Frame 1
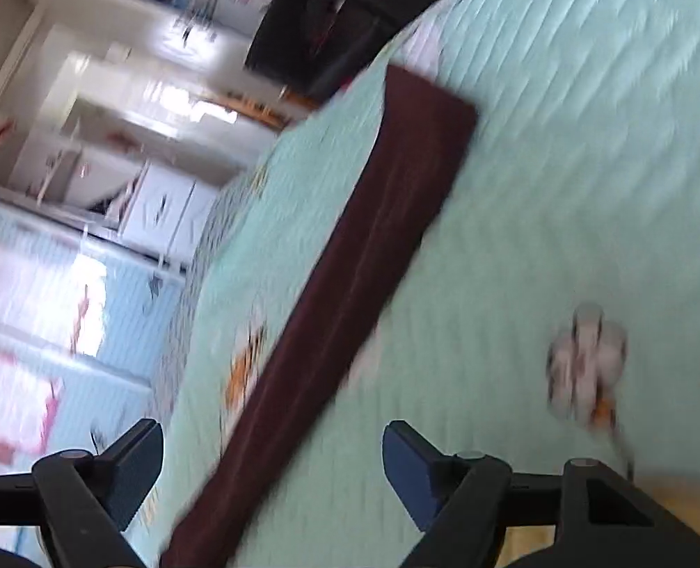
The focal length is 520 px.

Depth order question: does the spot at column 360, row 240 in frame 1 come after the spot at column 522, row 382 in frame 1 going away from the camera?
yes
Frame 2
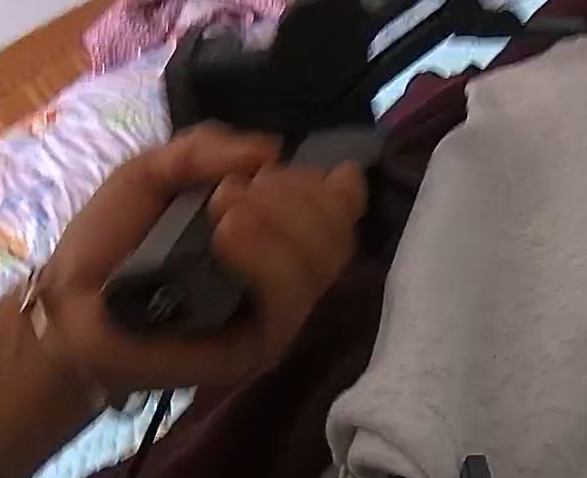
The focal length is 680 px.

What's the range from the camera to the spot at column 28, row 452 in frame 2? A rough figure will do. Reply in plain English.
The depth is 202mm.
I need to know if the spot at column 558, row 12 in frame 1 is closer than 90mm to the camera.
no
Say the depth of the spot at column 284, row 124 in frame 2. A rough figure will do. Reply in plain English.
It's 271mm away.
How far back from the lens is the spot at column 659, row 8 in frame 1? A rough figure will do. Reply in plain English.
The depth is 121mm.
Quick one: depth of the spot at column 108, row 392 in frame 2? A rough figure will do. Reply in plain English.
Maybe 207mm.
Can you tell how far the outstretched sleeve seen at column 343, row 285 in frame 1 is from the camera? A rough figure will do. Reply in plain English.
274mm or so.
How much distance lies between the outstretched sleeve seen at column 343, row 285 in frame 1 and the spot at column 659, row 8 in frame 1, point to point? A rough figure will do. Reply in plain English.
Roughly 202mm.
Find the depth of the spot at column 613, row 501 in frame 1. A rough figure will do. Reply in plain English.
Its depth is about 71mm.
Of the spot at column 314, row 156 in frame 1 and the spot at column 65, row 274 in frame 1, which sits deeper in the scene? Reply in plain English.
The spot at column 65, row 274 in frame 1, I'd say.
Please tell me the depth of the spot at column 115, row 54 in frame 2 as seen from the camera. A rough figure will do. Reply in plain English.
Around 1345mm.
